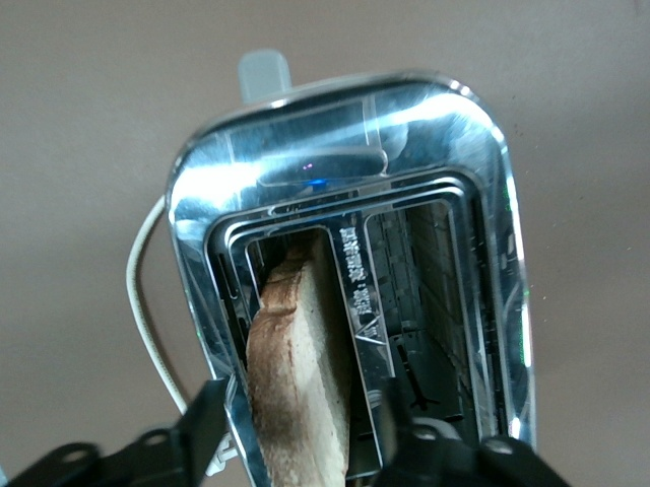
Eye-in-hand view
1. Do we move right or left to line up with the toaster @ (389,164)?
right
